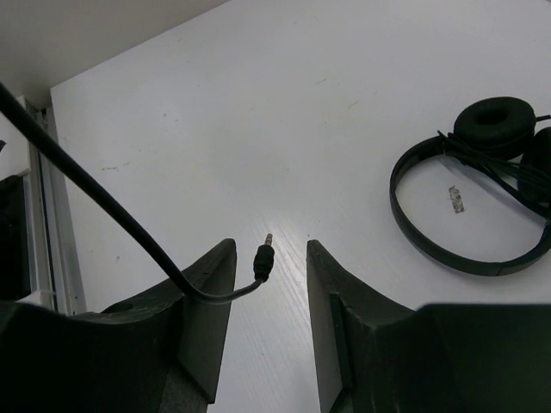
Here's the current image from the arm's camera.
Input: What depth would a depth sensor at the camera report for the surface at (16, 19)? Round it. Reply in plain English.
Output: Somewhere near 49 cm.
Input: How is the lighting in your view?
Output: The scene is rather dim, with a soft sheen on the white surface and the gripper in dark shadow.
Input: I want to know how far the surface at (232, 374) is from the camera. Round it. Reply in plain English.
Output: It's 29 cm away.
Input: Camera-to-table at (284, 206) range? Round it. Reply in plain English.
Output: Estimated at 37 cm.
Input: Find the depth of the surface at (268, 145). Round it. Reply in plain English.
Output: Estimated at 42 cm.
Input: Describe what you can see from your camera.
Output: Two dark gripper fingers are open above a white tabletop, with a black cable ending in a small metal-tipped plug near them and a pair of black headphones lying on the right.
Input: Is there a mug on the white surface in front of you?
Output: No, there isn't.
